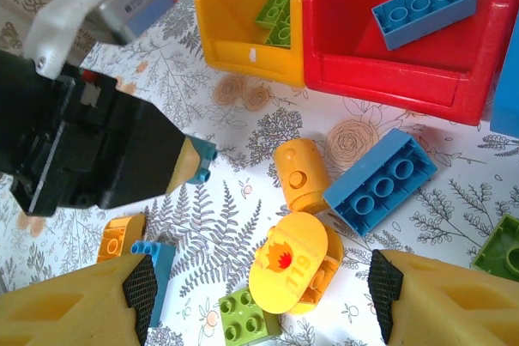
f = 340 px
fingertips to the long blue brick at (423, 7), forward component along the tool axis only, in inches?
7.8 in.

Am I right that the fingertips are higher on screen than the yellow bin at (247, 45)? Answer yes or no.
No.

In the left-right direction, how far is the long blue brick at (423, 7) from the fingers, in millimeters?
Right 125 mm.

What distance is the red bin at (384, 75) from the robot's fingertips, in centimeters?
16.5 cm.

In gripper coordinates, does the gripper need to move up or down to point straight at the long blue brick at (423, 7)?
Up.

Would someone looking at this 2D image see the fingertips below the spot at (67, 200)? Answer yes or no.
Yes.

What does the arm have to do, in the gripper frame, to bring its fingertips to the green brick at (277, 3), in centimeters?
Right 2.1 cm, then up 5.4 cm, then forward 30.4 cm.

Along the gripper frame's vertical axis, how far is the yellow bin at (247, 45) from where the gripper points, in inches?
Up 0.9 in.

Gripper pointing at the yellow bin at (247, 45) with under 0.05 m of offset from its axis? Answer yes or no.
Yes.

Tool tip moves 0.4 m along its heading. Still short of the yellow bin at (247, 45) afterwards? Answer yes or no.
No.

